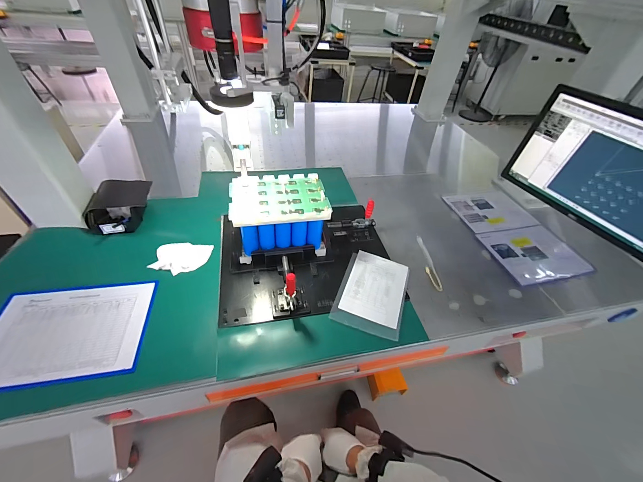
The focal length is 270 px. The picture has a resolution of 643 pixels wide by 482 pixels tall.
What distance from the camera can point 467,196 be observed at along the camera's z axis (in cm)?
102.7

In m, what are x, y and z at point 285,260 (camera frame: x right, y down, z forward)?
(-0.094, 0.051, 0.704)

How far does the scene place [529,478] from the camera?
4.695ft

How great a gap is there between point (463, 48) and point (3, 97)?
1693 millimetres

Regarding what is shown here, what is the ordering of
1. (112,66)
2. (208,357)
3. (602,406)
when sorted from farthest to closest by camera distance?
(602,406) > (112,66) > (208,357)

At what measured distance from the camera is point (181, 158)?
1.69m

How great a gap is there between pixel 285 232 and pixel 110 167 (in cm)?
104.2

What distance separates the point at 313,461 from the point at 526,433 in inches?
60.04

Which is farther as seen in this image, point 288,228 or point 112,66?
point 112,66

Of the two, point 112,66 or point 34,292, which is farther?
point 112,66

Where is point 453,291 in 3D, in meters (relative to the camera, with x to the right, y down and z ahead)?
(0.357, 0.137, 0.735)

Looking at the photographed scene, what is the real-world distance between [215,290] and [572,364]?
62.32 inches

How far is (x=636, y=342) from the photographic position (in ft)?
3.49

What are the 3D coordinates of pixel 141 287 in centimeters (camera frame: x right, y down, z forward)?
(-44.0, 11.3, 66.3)

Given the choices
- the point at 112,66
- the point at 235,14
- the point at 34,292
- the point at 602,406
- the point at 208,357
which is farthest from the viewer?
the point at 602,406

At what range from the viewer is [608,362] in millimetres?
1158

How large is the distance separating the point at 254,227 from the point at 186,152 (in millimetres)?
1352

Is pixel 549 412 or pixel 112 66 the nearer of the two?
pixel 112 66

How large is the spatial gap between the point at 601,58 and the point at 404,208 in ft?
2.26

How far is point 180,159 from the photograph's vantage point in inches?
66.51

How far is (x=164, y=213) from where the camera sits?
2.811ft

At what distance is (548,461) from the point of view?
4.683 feet

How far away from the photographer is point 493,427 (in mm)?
1496
